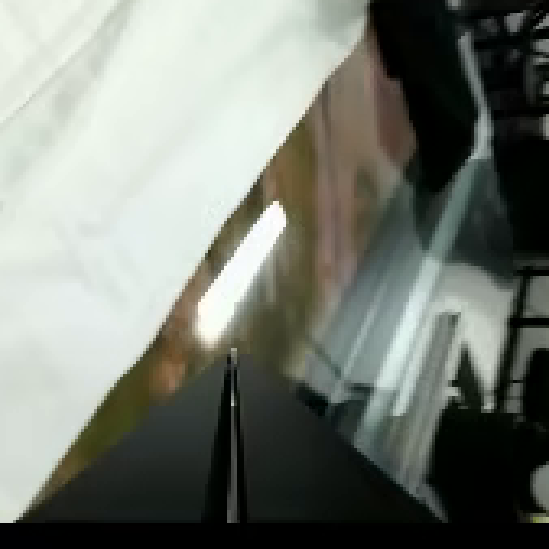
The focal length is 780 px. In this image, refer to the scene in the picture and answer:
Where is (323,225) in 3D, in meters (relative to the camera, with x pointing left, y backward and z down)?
(-0.038, -0.617, -0.038)

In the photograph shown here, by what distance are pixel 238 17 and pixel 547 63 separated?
8.421 ft

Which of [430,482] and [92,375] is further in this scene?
[430,482]

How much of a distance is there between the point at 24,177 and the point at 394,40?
0.517 meters

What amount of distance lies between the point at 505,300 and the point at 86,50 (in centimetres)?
87.5

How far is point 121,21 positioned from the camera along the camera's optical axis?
40.2 centimetres

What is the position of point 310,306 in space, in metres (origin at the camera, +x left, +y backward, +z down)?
(-0.027, -0.591, 0.024)

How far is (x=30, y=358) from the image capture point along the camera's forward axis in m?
0.333

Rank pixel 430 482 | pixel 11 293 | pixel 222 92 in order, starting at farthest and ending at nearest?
pixel 430 482 → pixel 222 92 → pixel 11 293

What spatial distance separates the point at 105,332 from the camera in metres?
0.377

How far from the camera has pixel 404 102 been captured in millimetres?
803

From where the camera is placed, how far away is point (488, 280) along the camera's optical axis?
1.054 metres

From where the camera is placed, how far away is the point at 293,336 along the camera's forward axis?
0.565 metres

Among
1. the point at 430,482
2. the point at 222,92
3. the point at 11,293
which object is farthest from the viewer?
the point at 430,482

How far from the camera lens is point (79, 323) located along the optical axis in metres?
0.361

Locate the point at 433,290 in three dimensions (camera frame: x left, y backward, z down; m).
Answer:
(-0.170, -0.847, 0.017)

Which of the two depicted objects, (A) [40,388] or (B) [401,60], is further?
(B) [401,60]

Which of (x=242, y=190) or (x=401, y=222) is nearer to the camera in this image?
(x=242, y=190)

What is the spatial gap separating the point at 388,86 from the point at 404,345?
253 millimetres

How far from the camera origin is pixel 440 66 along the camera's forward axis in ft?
2.688

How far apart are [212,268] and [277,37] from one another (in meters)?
0.187

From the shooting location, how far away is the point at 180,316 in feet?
1.440

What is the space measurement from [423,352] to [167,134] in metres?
0.462
